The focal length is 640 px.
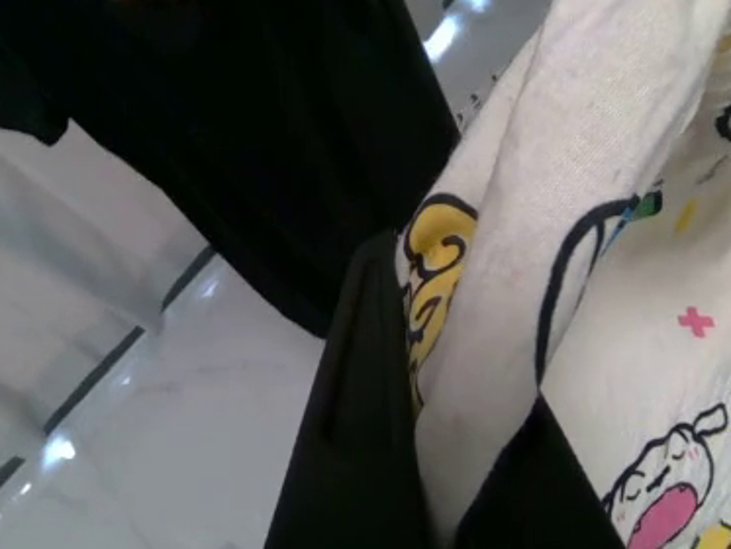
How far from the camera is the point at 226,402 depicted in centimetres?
137.7

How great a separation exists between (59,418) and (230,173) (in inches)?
46.87

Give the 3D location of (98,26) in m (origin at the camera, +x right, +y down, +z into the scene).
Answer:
(-0.208, -0.194, 0.488)

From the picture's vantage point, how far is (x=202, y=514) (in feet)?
4.117

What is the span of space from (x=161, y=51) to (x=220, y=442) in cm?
98.5

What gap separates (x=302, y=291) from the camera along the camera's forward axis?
29.37 inches

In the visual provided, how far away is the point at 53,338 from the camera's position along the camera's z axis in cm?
145.1

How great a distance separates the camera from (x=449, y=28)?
172.1cm

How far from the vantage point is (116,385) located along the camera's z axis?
1527 millimetres

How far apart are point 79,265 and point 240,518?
2.131 ft

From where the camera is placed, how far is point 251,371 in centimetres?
139.3

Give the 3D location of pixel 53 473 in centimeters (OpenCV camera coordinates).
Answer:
(-72.8, 46.7, 146.5)

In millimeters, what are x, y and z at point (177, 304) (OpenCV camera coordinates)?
(-468, 77, 1579)

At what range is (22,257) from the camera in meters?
1.313

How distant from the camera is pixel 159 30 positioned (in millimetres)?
500
